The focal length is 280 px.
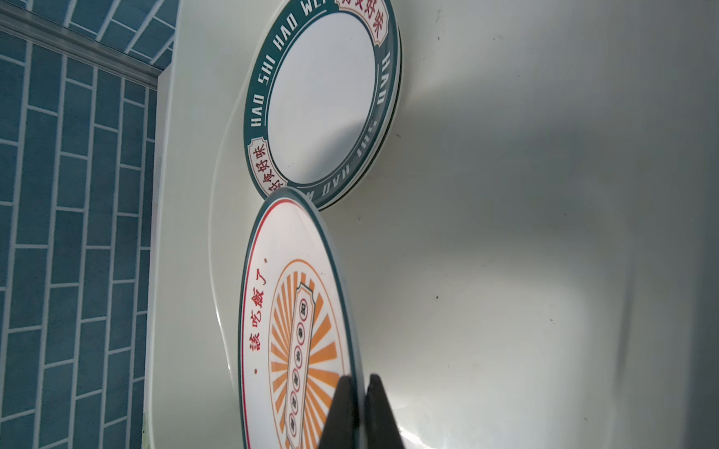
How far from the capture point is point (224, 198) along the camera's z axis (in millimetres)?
286

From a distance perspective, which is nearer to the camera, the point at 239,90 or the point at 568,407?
the point at 568,407

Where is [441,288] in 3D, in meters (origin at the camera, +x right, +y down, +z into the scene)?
(0.053, 0.040, 0.180)

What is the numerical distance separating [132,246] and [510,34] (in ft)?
2.287

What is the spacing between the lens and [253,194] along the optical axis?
0.299 meters

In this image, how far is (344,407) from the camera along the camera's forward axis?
0.076 m

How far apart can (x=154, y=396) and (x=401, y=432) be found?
8.59 inches

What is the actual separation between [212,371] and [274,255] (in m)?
0.186

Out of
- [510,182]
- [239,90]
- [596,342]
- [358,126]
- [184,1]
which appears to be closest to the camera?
[596,342]

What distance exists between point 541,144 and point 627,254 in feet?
0.209

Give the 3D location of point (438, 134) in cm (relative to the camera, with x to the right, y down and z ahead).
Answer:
(5.4, -5.7, 18.8)

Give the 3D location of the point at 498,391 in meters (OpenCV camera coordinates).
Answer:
(0.079, 0.089, 0.155)

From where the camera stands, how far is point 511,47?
164mm

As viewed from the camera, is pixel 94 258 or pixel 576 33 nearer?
pixel 576 33

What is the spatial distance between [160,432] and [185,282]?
0.121 meters

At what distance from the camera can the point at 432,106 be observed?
19.3 centimetres

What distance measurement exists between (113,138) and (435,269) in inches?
26.67

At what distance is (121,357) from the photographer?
0.533 m

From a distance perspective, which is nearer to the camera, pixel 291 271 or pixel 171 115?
pixel 291 271

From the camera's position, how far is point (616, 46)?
13.6 cm

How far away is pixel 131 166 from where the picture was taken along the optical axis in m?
0.566

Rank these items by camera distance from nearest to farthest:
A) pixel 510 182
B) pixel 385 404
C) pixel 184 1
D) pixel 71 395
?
pixel 385 404 → pixel 510 182 → pixel 184 1 → pixel 71 395

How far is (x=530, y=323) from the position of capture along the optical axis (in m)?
0.149
